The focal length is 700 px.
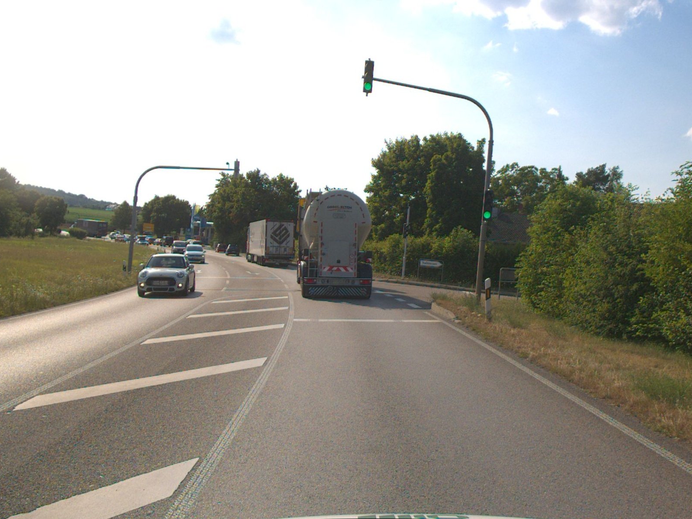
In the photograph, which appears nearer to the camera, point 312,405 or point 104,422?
point 104,422

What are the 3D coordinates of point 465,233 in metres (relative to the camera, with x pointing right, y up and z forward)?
(7.40, 1.52, 42.90)

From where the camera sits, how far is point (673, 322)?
39.7 feet

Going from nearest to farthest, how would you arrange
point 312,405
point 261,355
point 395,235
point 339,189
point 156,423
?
1. point 156,423
2. point 312,405
3. point 261,355
4. point 339,189
5. point 395,235

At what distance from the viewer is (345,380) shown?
8641mm

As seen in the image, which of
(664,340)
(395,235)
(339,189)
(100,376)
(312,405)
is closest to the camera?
(312,405)

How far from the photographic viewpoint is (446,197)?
48.1m

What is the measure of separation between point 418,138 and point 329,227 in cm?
3210

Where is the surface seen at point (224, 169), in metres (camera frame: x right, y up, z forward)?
(-6.30, 4.43, 36.43)

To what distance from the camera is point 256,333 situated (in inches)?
541

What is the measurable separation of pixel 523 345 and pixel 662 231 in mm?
4568

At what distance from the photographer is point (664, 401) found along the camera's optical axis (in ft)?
24.1

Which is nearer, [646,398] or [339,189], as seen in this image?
[646,398]

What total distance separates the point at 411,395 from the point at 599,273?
27.1ft

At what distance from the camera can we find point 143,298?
23.5 m

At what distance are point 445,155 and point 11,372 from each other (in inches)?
1654

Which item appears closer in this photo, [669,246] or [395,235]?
[669,246]

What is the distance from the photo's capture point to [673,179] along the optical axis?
43.5 feet

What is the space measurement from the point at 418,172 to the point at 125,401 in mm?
46600

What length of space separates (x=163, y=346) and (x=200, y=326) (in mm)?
3200

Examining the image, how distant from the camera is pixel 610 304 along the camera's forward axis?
1400 centimetres

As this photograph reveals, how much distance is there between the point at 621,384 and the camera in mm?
8350

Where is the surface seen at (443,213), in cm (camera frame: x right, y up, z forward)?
(706, 317, 5010)
